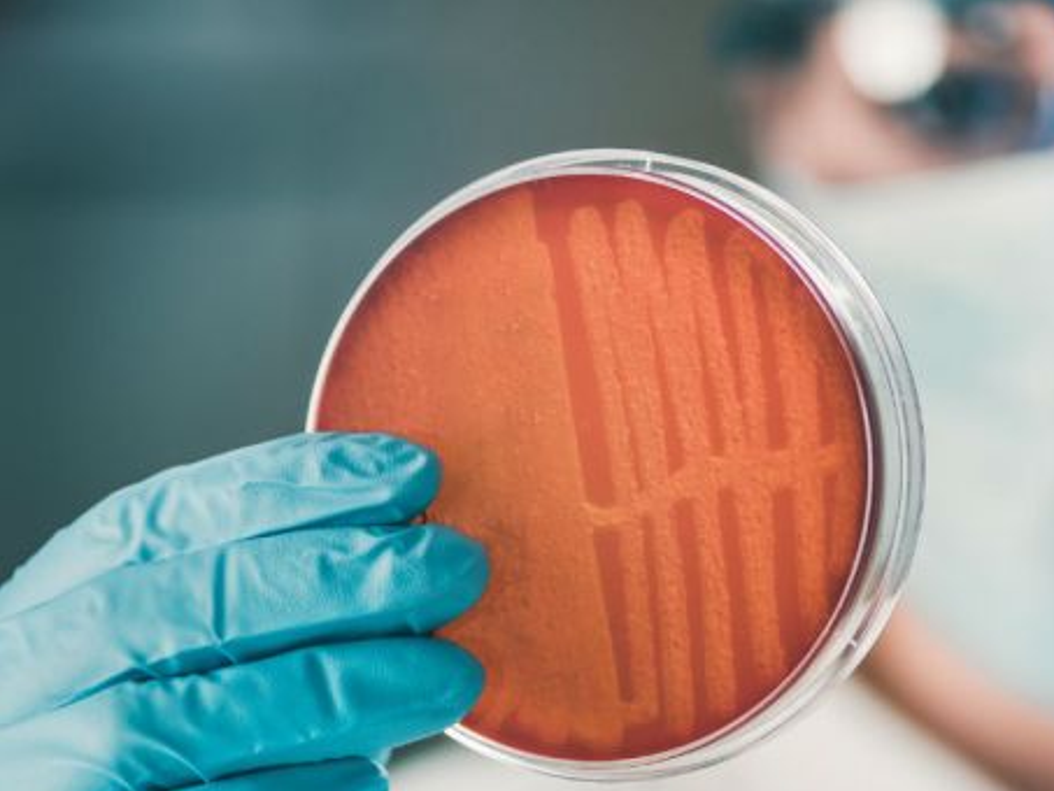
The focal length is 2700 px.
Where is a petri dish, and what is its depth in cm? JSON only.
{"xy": [641, 452], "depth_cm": 37.2}
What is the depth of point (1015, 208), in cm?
50.4
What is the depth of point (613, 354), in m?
0.371
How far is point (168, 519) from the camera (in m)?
0.385
